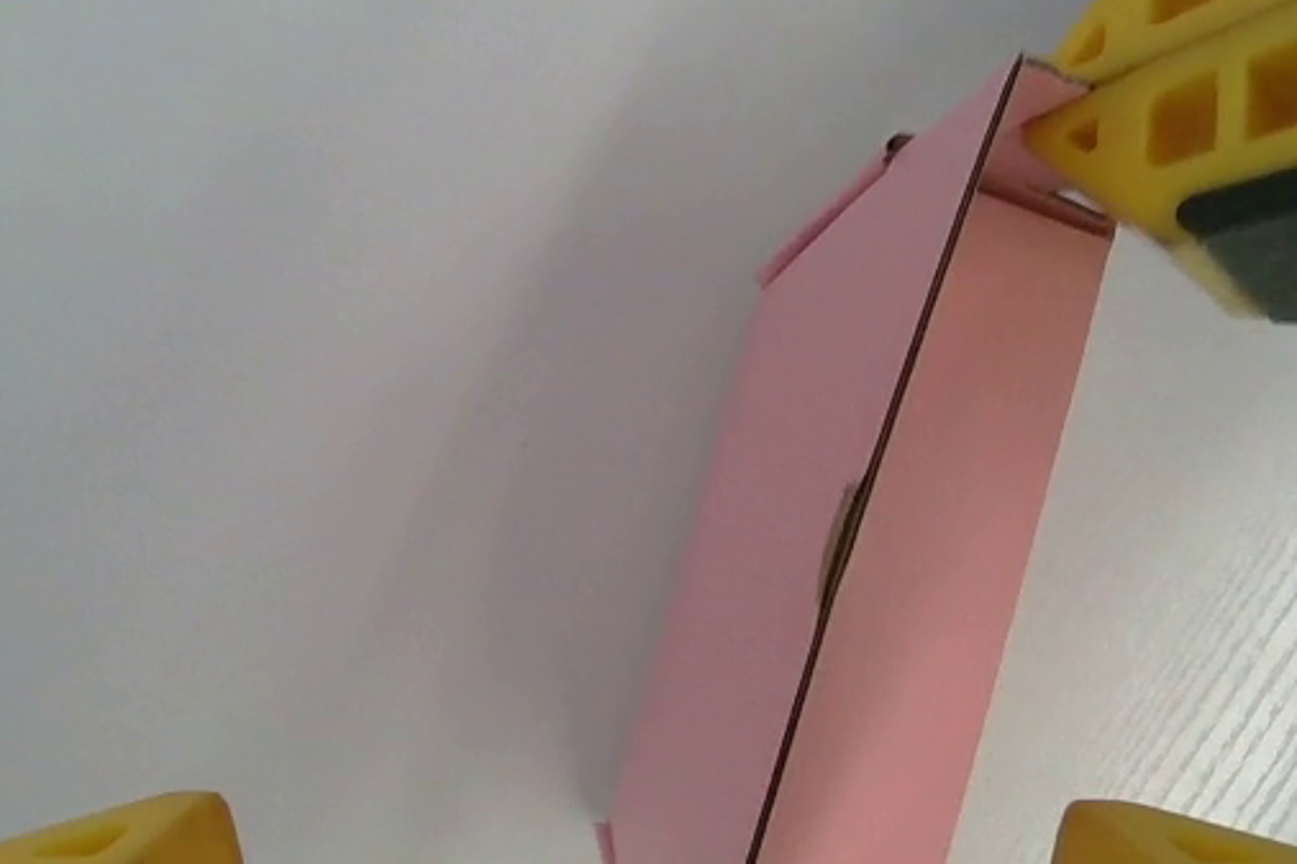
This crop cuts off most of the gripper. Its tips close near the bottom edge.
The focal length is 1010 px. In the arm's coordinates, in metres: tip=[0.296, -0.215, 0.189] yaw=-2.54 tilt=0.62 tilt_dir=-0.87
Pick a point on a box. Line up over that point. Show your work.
Box: pixel (859, 629)
Spot straight below the gripper: (712, 708)
Error right in the picture: about 0.026 m
Error up in the picture: about 0.021 m
Picture right, in the arm's axes = (cos(yaw), sin(yaw)) = (cos(-2.54), sin(-2.54)) = (-0.824, -0.566)
Picture up, in the arm's axes = (-sin(yaw), cos(yaw)) = (0.566, -0.824)
Move = error right * picture right + error up * picture up = 0.026 * (-0.824, -0.566) + 0.021 * (0.566, -0.824) = (-0.010, -0.032) m
New position = tip + move = (0.296, -0.215) + (-0.010, -0.032) = (0.286, -0.247) m
Distance to move = sqrt((-0.010)^2 + (-0.032)^2) = 0.034 m
Lined up before the move (within 0.02 m)? 0.034 >= 0.02, so no
